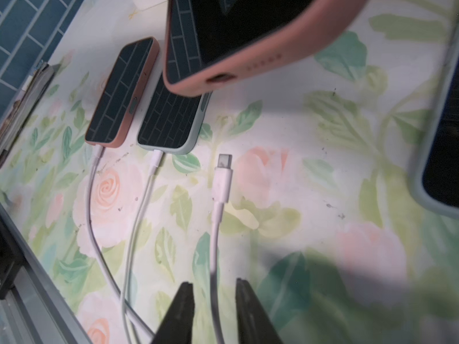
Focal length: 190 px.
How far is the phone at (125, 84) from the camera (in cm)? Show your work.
Real size ≈ 15.0 cm
Endpoints: (101, 145), (144, 38)
Size in the image = √((144 − 101)² + (145 − 38)²) = 115 px
Depth = focal length × real size ÷ size in the image = 190 × 15.0 ÷ 115 = 24.8 cm
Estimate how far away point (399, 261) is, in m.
0.100
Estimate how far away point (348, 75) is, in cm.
14.1
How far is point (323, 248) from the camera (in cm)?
11.7
